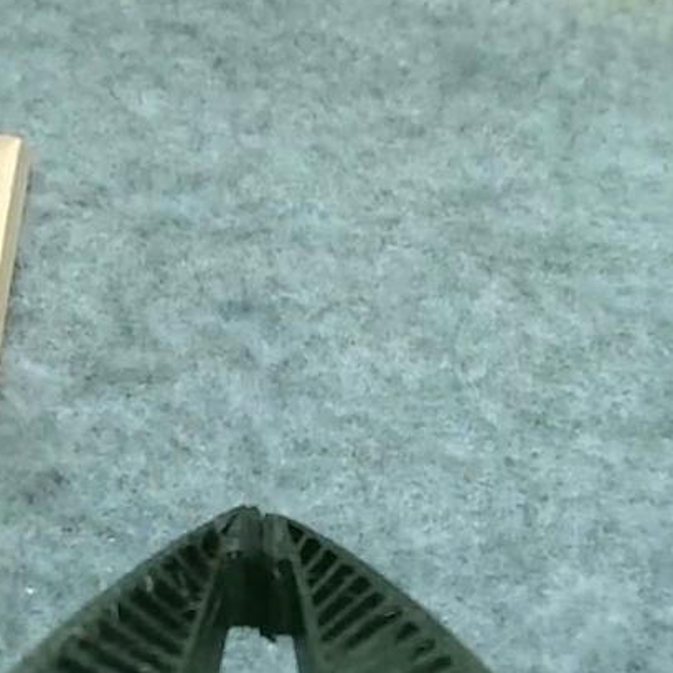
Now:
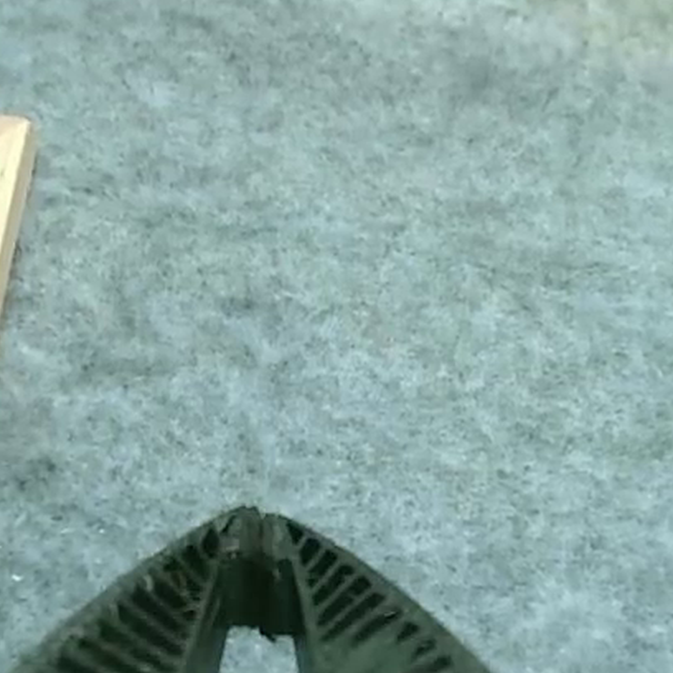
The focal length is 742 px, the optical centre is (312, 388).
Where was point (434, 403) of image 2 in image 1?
[437, 394]
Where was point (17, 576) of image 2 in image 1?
[30, 589]
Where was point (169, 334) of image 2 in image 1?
[168, 340]
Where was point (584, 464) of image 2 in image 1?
[593, 447]
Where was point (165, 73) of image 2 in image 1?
[153, 82]
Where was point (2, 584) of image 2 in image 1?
[16, 597]
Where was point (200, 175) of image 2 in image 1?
[192, 181]
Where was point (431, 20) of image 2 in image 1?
[417, 10]
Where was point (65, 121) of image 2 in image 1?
[56, 136]
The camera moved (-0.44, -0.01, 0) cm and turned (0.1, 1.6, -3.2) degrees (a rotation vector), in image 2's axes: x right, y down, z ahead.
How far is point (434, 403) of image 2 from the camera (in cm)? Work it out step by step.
In image 1: (437, 394)
Lens distortion: small
Corrected for the turn = (437, 394) rotated by (-0.1, -1.6, 3.2) degrees = (415, 402)
Parallax in x = 415 − 434 = -19 px
Pixels from centre = 415 − 312 = 103 px
Depth = (focal length × move right − pixels from centre × move ahead) ÷ parallax = (742 × (-0.44) − 103 × 0) ÷ (-19) = (-326.48 − 0) ÷ (-19) = -326.48 ÷ (-19) = 17.2 cm
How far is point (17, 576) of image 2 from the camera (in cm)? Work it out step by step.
In image 1: (30, 589)
Lens distortion: small
Corrected for the turn = (30, 589) rotated by (-0.1, -1.6, 3.2) degrees = (-5, 576)
Parallax in x = -5 − 17 = -22 px
Pixels from centre = -5 − 312 = -317 px
Depth = (focal length × move right − pixels from centre × move ahead) ÷ parallax = (742 × (-0.44) − (-317) × 0) ÷ (-22) = (-326.48 − 0) ÷ (-22) = -326.48 ÷ (-22) = 14.8 cm
